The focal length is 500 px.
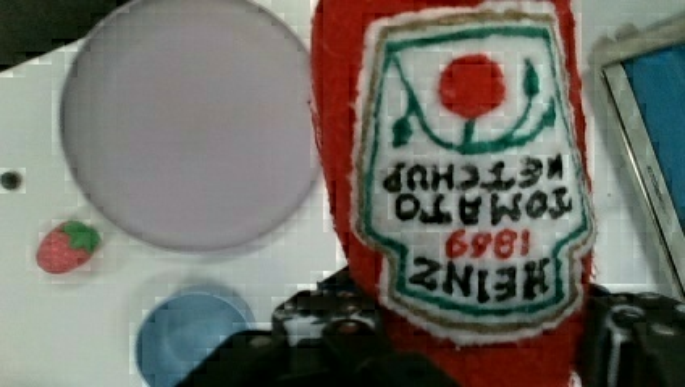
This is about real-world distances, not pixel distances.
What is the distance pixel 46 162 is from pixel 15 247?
0.328ft

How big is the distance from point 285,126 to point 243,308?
0.643 feet

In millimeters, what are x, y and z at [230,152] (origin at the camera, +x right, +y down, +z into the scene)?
(-125, -38, 521)

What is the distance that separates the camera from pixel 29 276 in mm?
542

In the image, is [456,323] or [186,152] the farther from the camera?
[186,152]

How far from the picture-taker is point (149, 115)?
0.53 meters

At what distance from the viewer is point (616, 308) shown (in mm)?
124

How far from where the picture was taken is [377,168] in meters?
0.11

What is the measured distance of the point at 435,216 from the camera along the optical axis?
0.364 ft

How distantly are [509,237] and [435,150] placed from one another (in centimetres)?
2.6

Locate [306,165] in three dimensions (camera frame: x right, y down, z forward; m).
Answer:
(-0.045, -0.024, 0.514)

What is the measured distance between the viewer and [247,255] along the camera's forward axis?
0.53m

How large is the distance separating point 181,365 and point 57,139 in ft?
0.90

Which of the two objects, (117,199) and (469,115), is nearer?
(469,115)

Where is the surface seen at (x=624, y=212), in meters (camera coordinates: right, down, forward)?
(0.268, 0.023, 0.488)

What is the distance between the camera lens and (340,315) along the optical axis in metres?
0.11

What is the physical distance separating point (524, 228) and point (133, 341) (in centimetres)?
52.4

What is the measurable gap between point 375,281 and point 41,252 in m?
0.53

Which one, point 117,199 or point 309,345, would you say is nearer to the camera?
point 309,345

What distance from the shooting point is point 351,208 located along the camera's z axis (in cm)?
11.7

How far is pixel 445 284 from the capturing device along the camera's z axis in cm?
11.2
